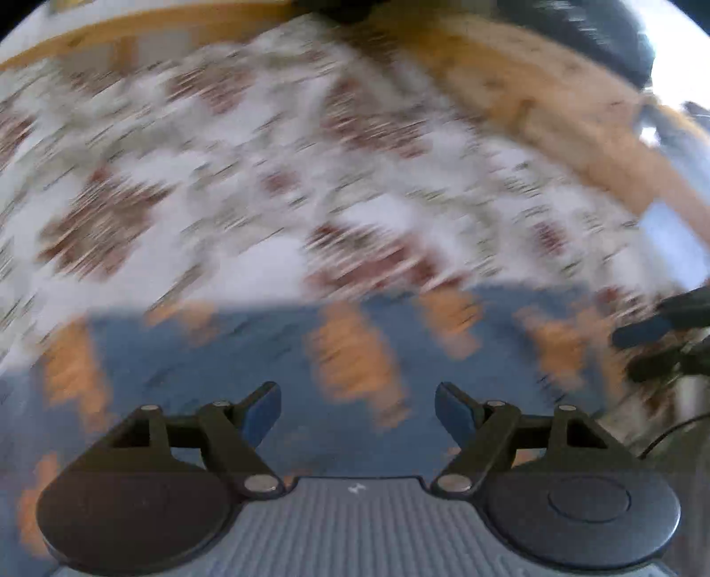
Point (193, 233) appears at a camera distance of 27.1 centimetres.
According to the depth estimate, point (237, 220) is 29.3 centimetres from the camera.
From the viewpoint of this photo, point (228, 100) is 39.2 centimetres away.
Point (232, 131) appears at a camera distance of 39.3 centimetres.
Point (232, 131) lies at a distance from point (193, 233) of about 22.0 centimetres.
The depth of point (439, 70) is 52.8 centimetres.
